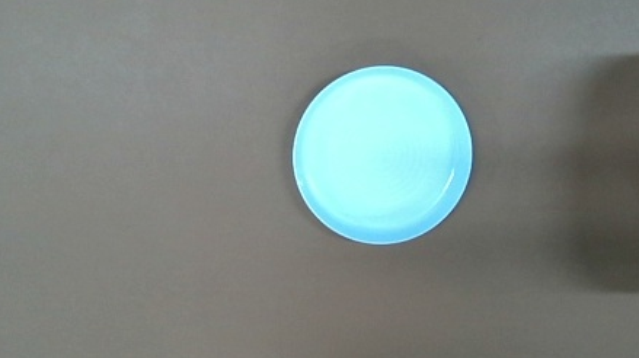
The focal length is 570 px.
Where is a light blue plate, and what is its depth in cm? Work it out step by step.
Pixel: (382, 141)
Endpoints: (319, 218), (446, 91)
Size in the image = √((446 - 319)² + (218 - 91)²) = 180 px
Actual size ≈ 18.7 cm
Depth = focal length · actual size / size in the image = 570 · 18.7 / 180 = 59.2 cm
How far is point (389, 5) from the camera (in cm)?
58.1
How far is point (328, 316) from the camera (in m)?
0.64
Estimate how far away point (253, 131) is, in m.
0.60
